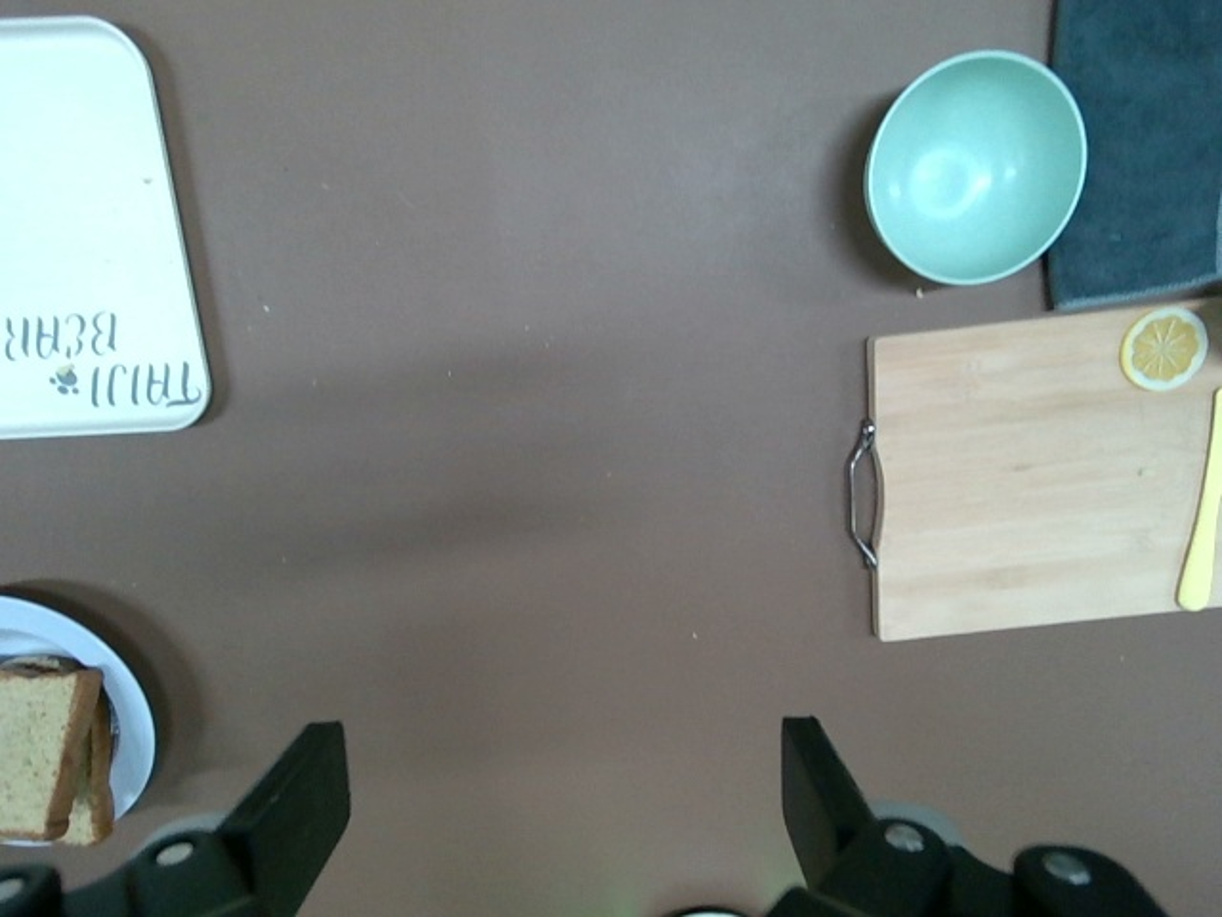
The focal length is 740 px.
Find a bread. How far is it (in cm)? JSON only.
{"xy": [48, 707], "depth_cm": 53.7}
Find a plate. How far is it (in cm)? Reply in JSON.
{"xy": [31, 629], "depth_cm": 54.7}
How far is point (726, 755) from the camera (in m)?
0.61
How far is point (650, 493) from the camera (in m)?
0.55
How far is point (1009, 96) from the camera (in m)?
0.45
